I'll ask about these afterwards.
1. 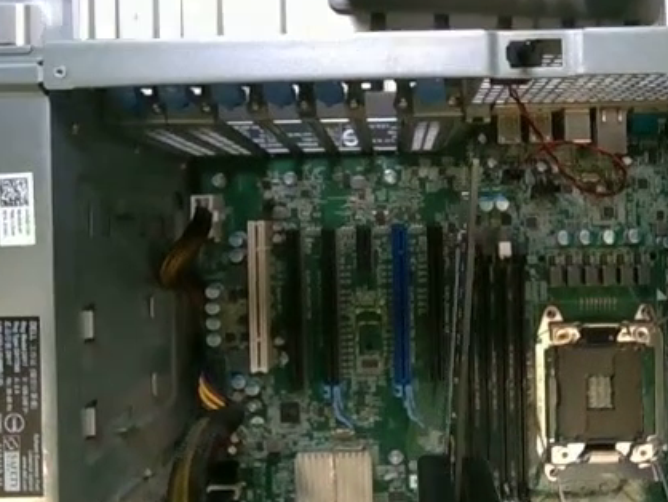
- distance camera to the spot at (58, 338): 23.9 cm
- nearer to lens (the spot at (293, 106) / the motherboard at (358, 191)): the spot at (293, 106)
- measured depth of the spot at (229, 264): 37.9 cm
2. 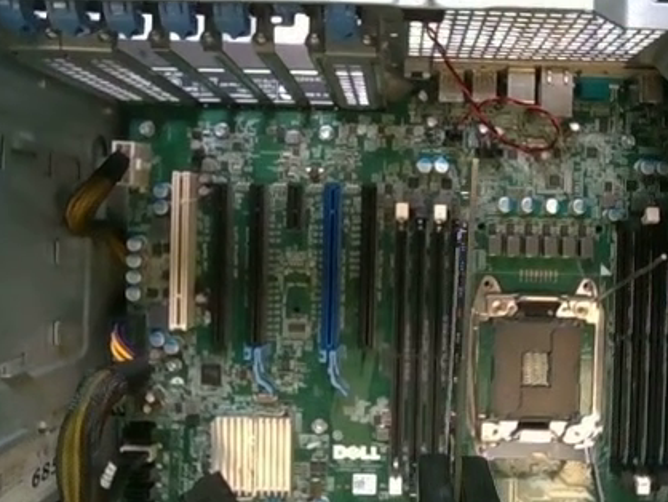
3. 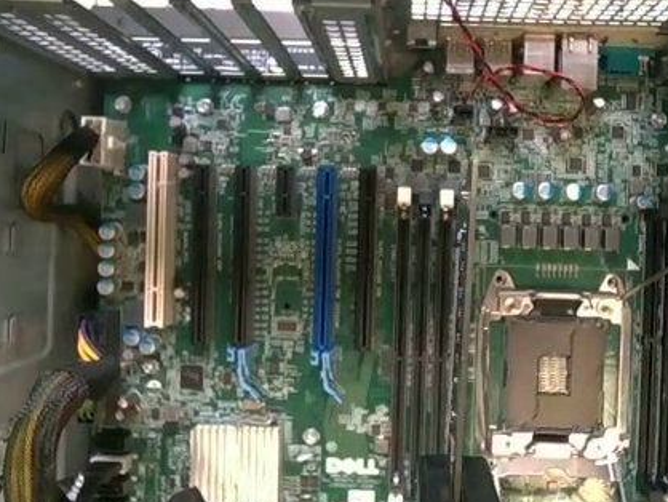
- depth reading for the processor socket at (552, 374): 30.9 cm
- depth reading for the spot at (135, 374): 33.4 cm
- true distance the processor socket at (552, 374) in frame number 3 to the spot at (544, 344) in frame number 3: 1.6 cm
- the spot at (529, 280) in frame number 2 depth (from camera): 34.8 cm
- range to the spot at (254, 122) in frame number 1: 27.5 cm
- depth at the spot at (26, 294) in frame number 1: 23.6 cm
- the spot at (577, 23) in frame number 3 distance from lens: 26.6 cm
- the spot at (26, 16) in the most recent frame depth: 23.8 cm
